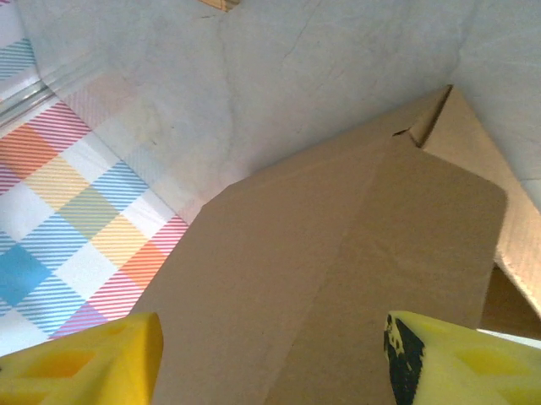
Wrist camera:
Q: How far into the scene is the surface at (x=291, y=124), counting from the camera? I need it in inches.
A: About 11.2 inches.
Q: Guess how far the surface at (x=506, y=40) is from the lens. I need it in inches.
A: Looks like 5.9 inches.
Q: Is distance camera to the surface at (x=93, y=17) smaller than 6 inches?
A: no
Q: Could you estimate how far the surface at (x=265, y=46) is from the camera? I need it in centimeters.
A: Maybe 24.1 centimeters.
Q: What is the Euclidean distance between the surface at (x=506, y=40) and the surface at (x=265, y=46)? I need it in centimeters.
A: Somewhere around 14.8 centimeters.
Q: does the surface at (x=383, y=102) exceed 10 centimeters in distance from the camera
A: yes
